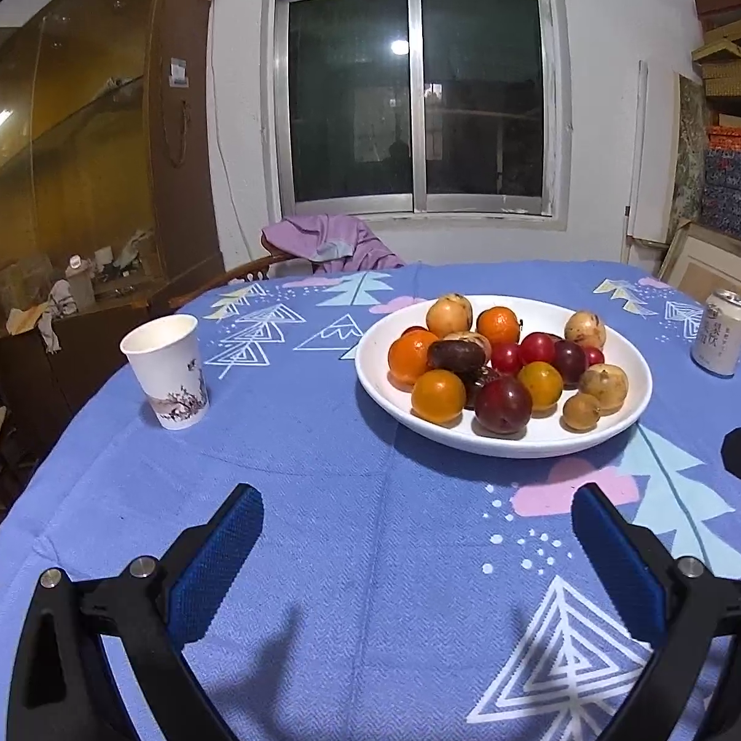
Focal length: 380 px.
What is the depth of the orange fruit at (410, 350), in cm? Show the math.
True size: about 4.5 cm
Opposite edges: (399, 382), (419, 329)
Size in the image = sqrt((419 - 399)^2 + (382 - 329)^2) = 57 px
Depth = focal length * true size / size in the image = 380 * 4.5 / 57 = 30.0 cm
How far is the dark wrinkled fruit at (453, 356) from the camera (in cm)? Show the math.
True size: about 4.2 cm
Opposite edges: (427, 356), (485, 356)
Size in the image = 485 - 427 = 58 px
Depth = focal length * true size / size in the image = 380 * 4.2 / 58 = 27.5 cm
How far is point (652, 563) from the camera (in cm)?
6.4
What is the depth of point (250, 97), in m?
1.00
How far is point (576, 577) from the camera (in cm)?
17.3
